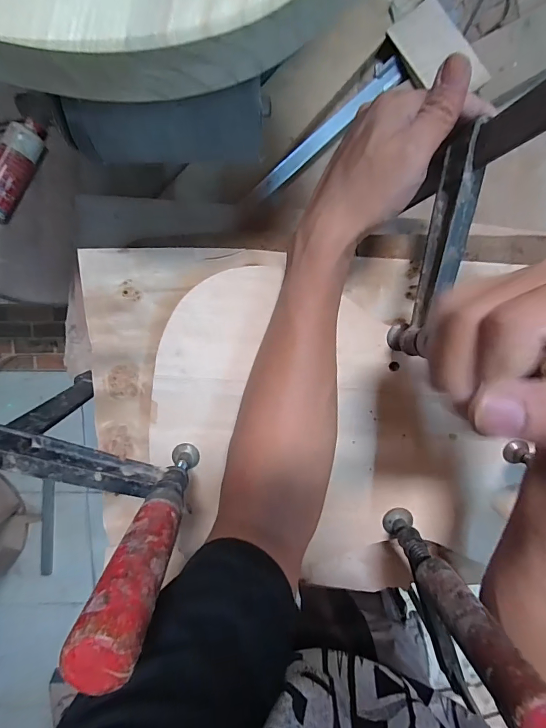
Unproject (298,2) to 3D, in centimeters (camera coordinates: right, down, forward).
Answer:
(1.1, -15.7, 17.0)

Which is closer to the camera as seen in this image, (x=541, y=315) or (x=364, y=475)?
(x=541, y=315)

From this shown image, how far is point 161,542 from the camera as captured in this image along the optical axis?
22.2cm

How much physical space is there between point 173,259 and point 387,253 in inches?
7.49

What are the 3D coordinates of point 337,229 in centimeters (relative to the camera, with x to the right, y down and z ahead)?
(4.4, -9.1, 26.6)

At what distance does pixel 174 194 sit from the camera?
44.7 cm

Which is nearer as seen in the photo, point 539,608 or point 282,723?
point 282,723

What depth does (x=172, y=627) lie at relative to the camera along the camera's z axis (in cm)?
21.7

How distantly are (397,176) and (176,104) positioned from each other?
0.137 meters

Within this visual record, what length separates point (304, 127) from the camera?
44.0 centimetres

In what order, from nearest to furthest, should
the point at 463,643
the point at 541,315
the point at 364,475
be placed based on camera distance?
the point at 541,315 < the point at 463,643 < the point at 364,475

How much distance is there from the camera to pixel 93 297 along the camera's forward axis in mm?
327

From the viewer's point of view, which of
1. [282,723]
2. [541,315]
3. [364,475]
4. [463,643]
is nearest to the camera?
[541,315]

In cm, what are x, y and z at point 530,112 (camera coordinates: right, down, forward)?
(14.2, -13.9, 21.5)

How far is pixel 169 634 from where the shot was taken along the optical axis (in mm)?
214

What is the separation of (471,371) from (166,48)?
0.188m

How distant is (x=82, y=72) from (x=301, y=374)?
211mm

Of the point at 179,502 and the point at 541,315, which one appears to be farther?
the point at 179,502

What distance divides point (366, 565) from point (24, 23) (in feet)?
1.545

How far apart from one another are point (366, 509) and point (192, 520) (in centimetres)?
16.7

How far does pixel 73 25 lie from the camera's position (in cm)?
16.3

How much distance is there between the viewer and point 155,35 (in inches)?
6.49

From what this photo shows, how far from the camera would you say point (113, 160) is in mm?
250
